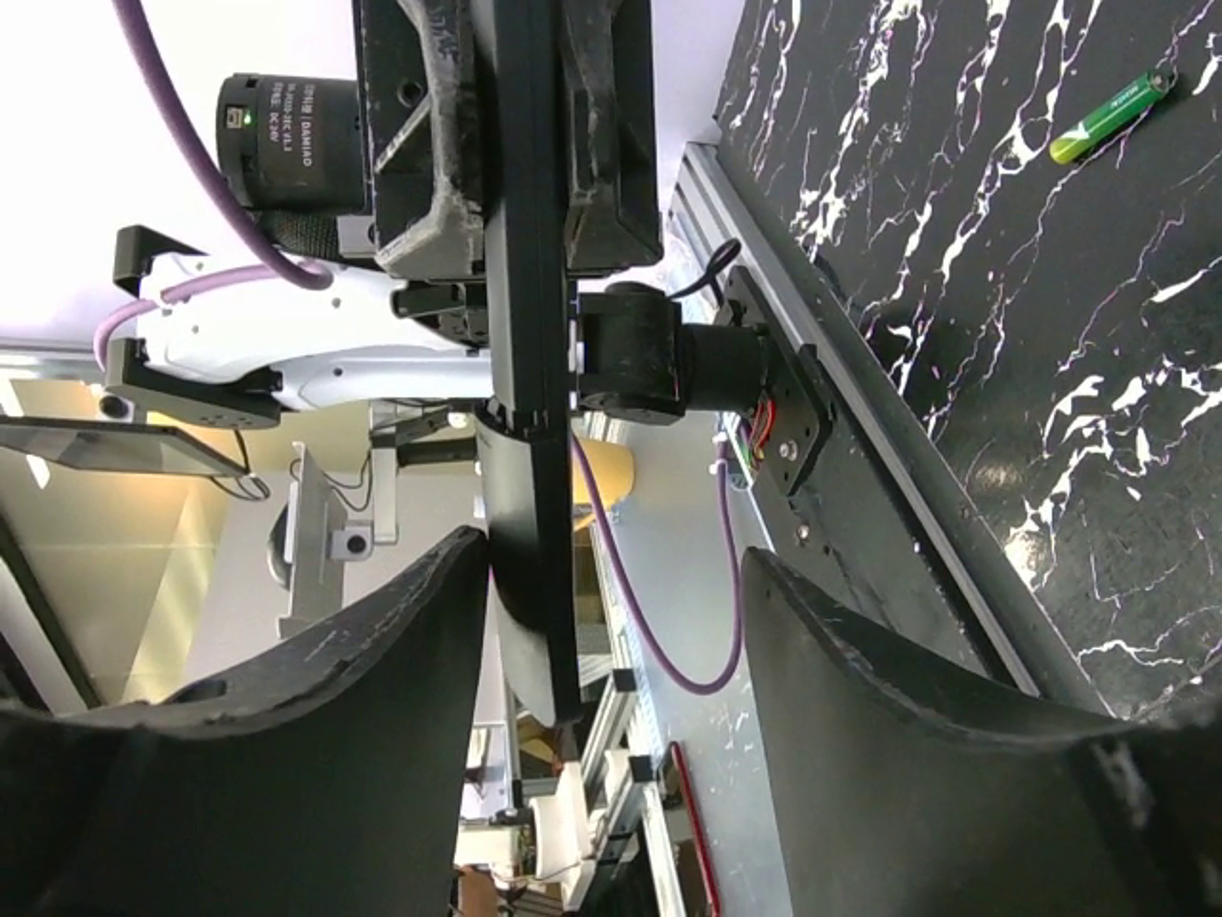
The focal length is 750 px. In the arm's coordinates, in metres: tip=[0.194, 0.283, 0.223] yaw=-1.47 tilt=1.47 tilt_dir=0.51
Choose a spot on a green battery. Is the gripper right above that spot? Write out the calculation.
Green battery: at (1152, 85)
Where the gripper would land: right of the picture
Gap right in the picture ≈ -0.012 m
Gap up in the picture ≈ 0.173 m
Picture right, in the arm's axes = (cos(yaw), sin(yaw)) = (cos(-1.47), sin(-1.47)) = (0.101, -0.995)
Picture up, in the arm's axes = (-sin(yaw), cos(yaw)) = (0.995, 0.101)
Move = gap right × picture right + gap up × picture up = -0.012 × (0.101, -0.995) + 0.173 × (0.995, 0.101) = (0.171, 0.029) m
New position = tip + move = (0.194, 0.283) + (0.171, 0.029) = (0.365, 0.312) m
Length of the move = √(0.171² + 0.029²) = 0.173 m
Lined up (within 0.02 m)? 0.173 ≥ 0.02, so no
